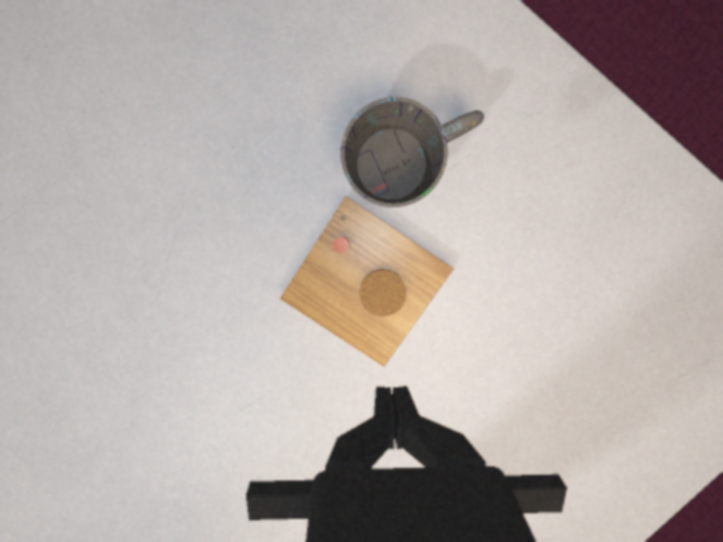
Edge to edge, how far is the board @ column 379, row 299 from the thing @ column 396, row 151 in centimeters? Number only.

1

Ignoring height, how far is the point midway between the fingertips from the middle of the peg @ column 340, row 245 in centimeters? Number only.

7

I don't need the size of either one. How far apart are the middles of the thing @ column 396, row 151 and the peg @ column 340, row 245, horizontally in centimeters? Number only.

8

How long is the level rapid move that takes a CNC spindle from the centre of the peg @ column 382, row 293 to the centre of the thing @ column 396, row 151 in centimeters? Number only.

11

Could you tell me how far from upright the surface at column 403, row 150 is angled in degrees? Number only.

90

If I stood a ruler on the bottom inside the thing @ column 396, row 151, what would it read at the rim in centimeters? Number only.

6

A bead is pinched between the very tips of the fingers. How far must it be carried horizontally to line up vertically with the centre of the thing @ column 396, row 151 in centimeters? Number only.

12

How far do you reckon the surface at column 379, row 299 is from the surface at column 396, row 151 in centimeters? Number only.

13

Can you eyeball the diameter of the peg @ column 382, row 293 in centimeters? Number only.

4

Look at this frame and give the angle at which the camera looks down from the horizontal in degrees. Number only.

82

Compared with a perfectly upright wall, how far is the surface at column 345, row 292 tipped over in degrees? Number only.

90

